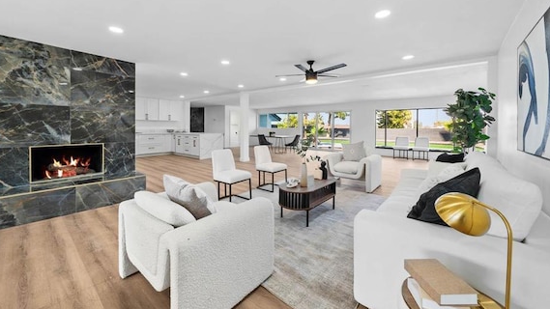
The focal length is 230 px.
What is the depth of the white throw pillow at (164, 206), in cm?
143.1
